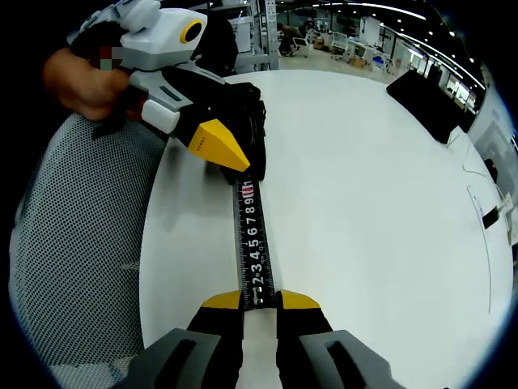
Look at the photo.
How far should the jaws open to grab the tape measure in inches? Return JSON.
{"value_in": 0.8}
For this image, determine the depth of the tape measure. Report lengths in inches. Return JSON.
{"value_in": 4.3}
